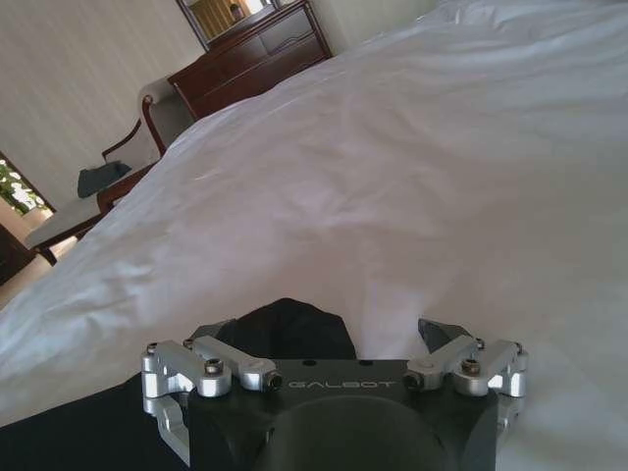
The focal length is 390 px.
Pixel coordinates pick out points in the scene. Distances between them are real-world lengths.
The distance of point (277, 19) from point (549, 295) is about 2.83 metres.
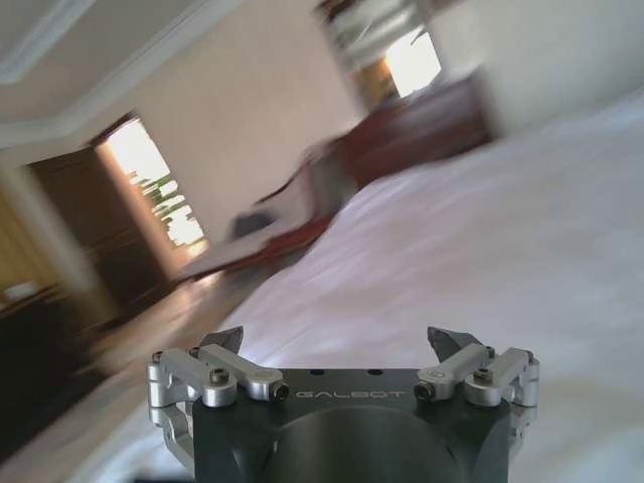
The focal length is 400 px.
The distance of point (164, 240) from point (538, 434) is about 5.28 metres.
